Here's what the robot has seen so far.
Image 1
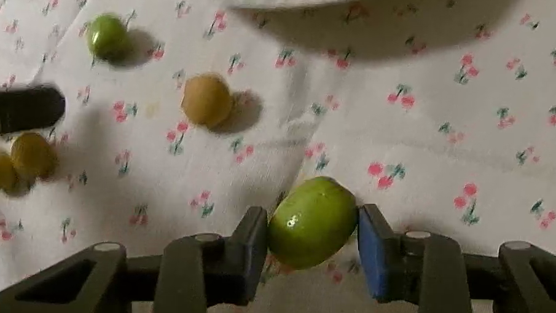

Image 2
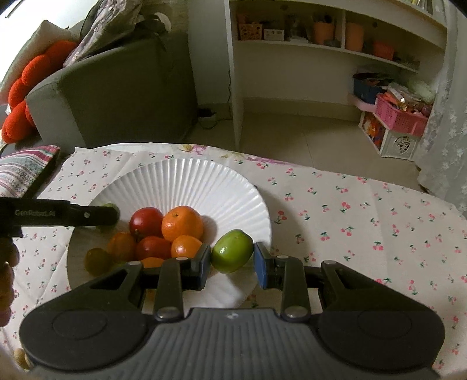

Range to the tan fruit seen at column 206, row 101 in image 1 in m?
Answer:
0.221
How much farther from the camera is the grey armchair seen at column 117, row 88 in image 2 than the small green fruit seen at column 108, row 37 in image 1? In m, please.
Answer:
0.194
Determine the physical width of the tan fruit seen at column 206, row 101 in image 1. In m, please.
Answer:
0.027
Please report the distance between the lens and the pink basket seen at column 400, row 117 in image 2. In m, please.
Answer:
0.673
